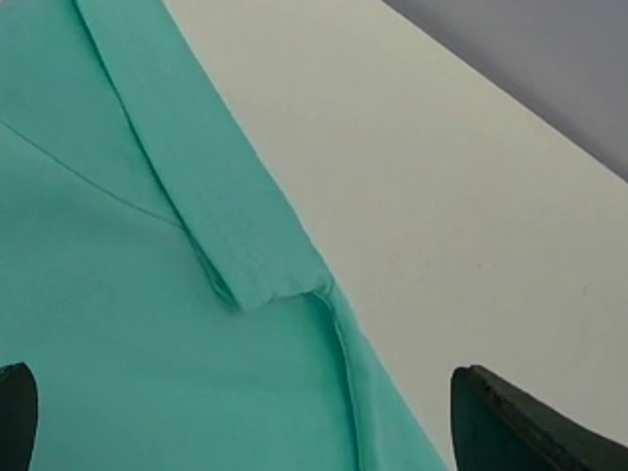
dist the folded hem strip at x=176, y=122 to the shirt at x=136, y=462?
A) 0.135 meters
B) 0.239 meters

A) 0.135 meters

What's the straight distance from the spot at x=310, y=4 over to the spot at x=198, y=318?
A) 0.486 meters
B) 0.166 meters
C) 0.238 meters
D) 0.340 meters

B) 0.166 meters

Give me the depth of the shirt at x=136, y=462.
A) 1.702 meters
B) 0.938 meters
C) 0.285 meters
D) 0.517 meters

C) 0.285 meters

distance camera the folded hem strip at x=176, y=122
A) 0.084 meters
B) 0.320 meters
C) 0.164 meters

B) 0.320 meters

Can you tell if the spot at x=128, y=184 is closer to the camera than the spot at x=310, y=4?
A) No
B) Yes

B) Yes

